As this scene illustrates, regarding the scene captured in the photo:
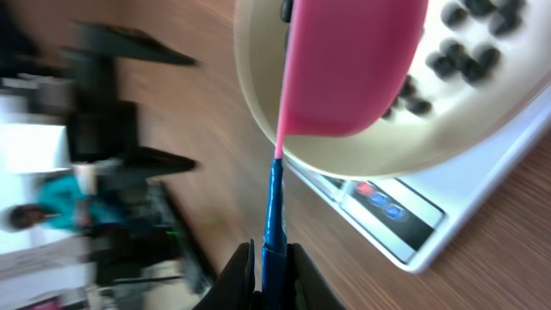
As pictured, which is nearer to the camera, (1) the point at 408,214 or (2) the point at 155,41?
(1) the point at 408,214

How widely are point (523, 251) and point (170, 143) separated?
1.759 feet

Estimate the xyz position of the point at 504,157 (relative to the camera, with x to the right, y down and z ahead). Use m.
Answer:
(0.128, 0.001, 0.153)

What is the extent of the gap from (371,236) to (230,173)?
0.759ft

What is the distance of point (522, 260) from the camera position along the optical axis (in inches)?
6.58

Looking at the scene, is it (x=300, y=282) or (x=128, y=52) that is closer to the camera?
(x=300, y=282)

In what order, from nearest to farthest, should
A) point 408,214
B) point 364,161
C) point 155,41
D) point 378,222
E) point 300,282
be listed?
1. point 300,282
2. point 364,161
3. point 408,214
4. point 378,222
5. point 155,41

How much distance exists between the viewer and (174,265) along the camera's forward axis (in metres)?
0.49

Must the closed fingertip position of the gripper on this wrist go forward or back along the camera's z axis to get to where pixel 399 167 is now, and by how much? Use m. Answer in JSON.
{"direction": "forward", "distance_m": 0.026}

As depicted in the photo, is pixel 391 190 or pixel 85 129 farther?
pixel 85 129

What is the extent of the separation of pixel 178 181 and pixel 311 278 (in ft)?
1.70

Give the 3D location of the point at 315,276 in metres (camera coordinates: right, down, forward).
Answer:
(0.011, 0.030, 0.069)

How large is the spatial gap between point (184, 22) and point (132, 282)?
1.409ft

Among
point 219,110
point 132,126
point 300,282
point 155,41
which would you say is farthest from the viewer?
point 219,110

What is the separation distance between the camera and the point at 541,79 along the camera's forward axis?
0.08 meters

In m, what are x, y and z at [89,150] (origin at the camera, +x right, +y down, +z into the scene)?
(-0.161, -0.004, 0.244)

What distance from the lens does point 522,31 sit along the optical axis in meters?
0.13

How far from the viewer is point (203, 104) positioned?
1.460 feet

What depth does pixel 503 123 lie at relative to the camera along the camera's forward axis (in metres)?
0.09

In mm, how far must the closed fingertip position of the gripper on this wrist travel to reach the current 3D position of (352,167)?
66

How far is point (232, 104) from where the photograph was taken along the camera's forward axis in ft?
1.25

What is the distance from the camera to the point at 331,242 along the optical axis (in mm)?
275

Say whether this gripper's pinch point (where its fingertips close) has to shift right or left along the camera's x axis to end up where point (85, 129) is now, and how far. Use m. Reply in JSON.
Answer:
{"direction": "left", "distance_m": 0.159}

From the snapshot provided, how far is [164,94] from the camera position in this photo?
1.840ft

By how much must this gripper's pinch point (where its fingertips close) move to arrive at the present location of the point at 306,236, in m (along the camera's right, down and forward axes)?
(0.036, 0.053, 0.206)

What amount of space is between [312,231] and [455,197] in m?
0.15

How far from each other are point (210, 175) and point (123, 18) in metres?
0.56
